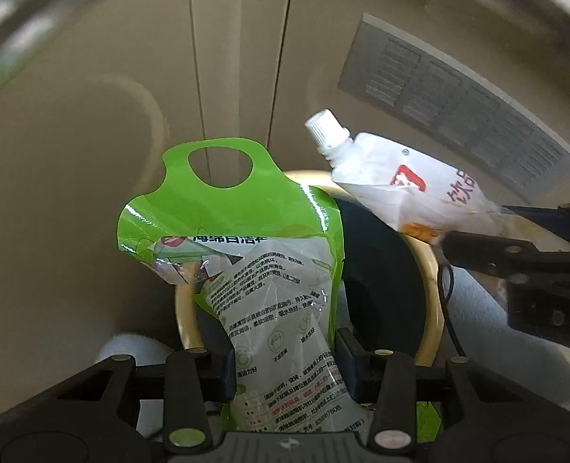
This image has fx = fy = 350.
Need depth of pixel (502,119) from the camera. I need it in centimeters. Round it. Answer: About 24 centimeters.
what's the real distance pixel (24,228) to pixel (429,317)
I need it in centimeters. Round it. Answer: About 38 centimeters.
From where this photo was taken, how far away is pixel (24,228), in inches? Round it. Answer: About 7 inches.
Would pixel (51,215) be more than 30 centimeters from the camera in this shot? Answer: Nope.
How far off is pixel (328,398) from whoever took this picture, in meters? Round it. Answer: About 0.11 meters.
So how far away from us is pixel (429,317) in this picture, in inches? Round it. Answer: About 14 inches.
